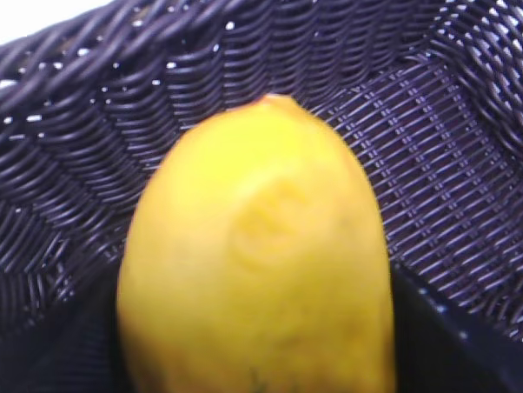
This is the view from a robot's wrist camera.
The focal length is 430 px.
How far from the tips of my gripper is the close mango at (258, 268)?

The gap is 1.4 in.

